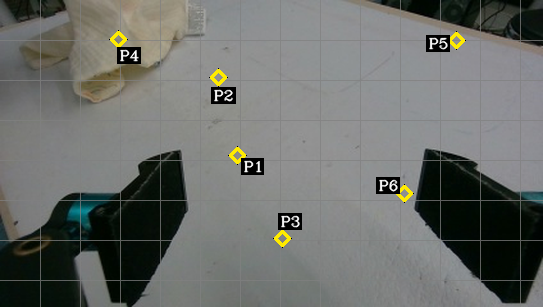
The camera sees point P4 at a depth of 29.2 cm.
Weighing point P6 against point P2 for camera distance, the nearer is point P6.
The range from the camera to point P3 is 17.5 cm.
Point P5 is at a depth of 35.2 cm.
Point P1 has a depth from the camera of 22.4 cm.
